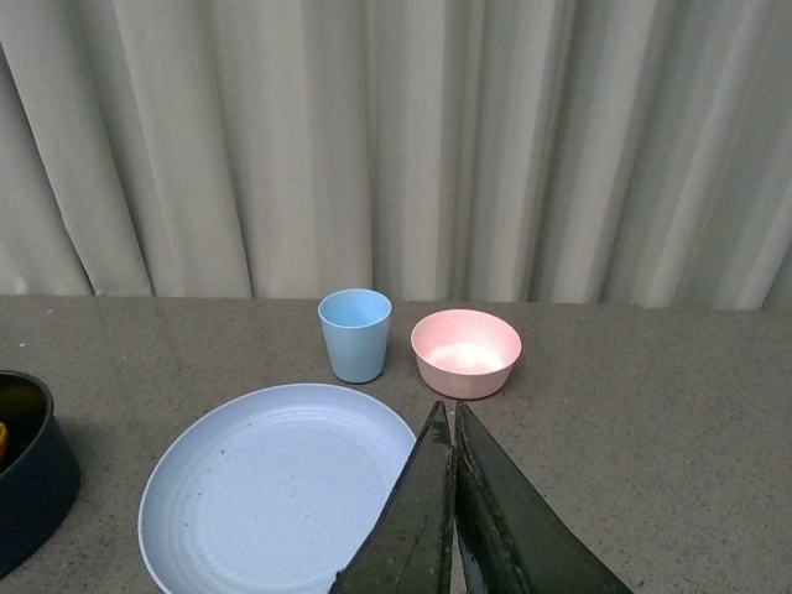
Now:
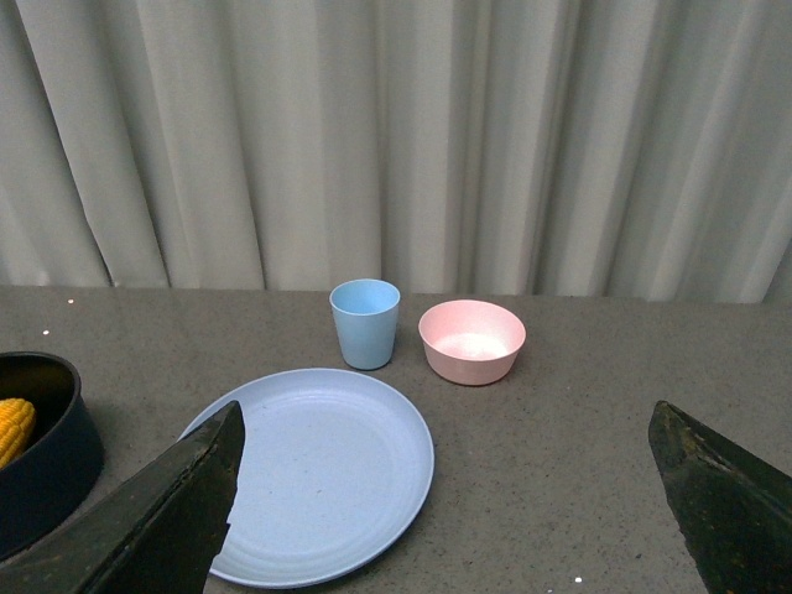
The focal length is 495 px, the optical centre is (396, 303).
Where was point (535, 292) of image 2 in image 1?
[530, 299]
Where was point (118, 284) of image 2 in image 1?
[99, 292]
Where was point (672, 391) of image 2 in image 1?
[672, 404]
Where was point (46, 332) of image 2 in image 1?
[23, 344]
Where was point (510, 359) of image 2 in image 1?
[505, 372]
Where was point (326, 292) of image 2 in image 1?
[315, 301]
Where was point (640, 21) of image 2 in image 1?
[638, 22]
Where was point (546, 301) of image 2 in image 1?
[542, 309]
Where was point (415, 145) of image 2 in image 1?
[406, 149]
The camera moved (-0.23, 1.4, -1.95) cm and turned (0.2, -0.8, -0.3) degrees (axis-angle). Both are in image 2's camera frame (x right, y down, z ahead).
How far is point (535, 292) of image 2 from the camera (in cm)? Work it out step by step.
Match in image 1: (530, 299)
Lens distortion: small
Corrected for the turn = (530, 299) rotated by (-0.2, 0.8, 0.3) degrees = (537, 301)
Shift in y = 301 - 292 = 9 px, too small to triangulate
Depth ≈ 75.3 cm
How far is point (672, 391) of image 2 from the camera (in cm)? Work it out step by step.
Match in image 1: (672, 404)
Lens distortion: small
Corrected for the turn = (672, 404) rotated by (-0.2, 0.8, 0.3) degrees = (681, 408)
Shift in y = 408 - 391 = 17 px
Pixels from centre = 408 - 303 = 105 px
Depth = (focal length × move down - pixels from centre × move ahead) / shift = (495 × 1.4 - 105 × (-1.95)) / 17 = (693 - (-204.75)) / 17 = 897.75 / 17 = 52.8 cm
